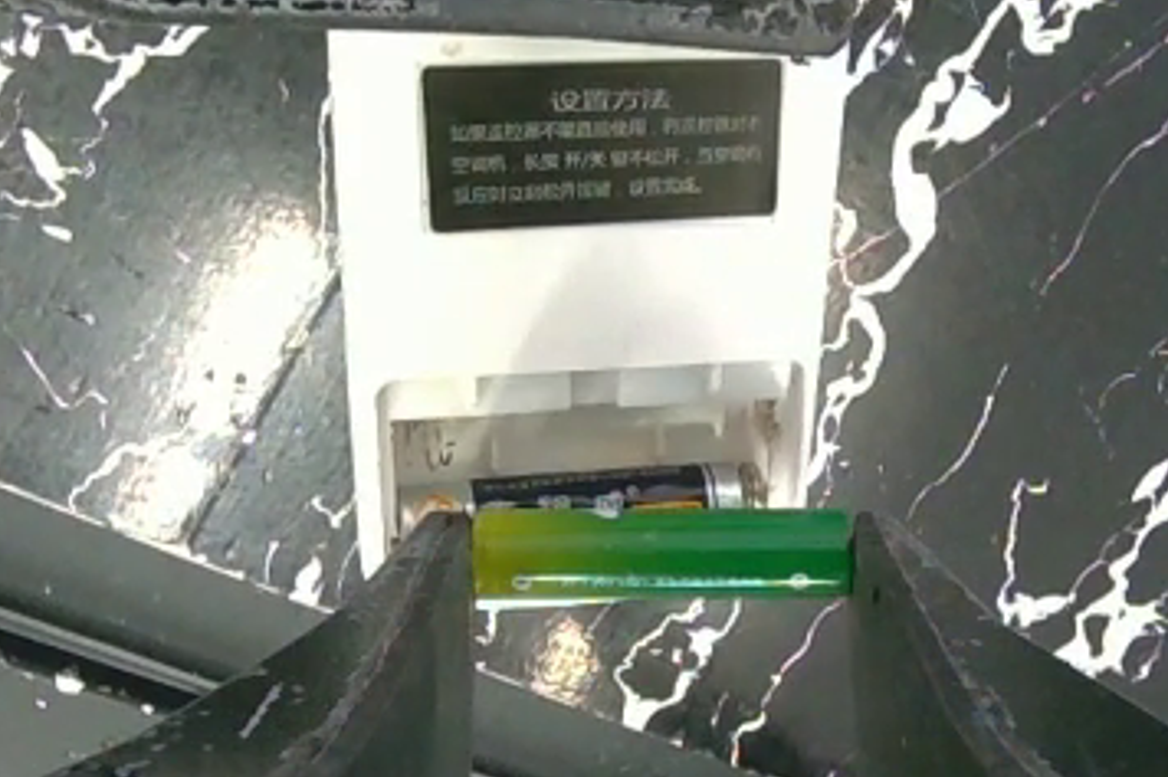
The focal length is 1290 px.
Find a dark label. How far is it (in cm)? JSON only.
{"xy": [670, 139], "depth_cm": 13.3}
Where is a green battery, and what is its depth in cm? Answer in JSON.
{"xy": [579, 558], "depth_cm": 14.3}
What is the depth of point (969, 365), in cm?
37.0
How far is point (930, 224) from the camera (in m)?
0.350
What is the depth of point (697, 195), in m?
0.137
